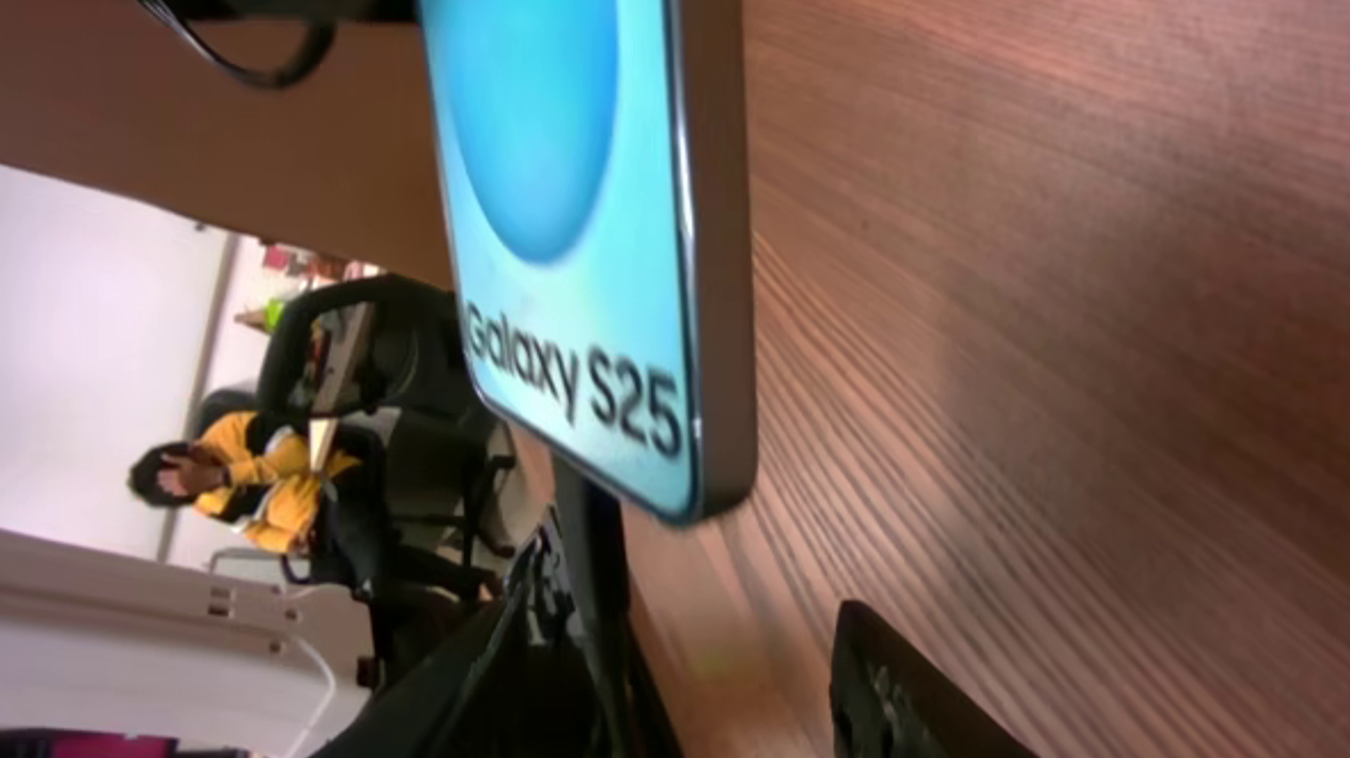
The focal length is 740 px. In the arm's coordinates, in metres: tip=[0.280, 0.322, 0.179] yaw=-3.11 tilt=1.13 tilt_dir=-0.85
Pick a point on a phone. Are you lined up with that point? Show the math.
Phone: at (581, 42)
Spot straight below the gripper: (1235, 633)
Error right in the image ≈ 0.028 m (measured parallel to the ground, though from here the point appears left of the landing spot)
Error up in the image ≈ 0.057 m
Image right, in the arm's axes = (cos(yaw), sin(yaw)) = (cos(-3.11), sin(-3.11)) = (-1.000, -0.032)
Image up, in the arm's axes = (-sin(yaw), cos(yaw)) = (0.032, -1.000)
Move = error right · image right + error up · image up = 0.028 · (-1.000, -0.032) + 0.057 · (0.032, -1.000) = (-0.026, -0.058) m
Goal = tip + move = (0.280, 0.322) + (-0.026, -0.058) = (0.254, 0.264) m
Length of the move = √((-0.026)² + (-0.058)²) = 0.064 m
Lined up (within 0.02 m)? 0.064 ≥ 0.02, so no
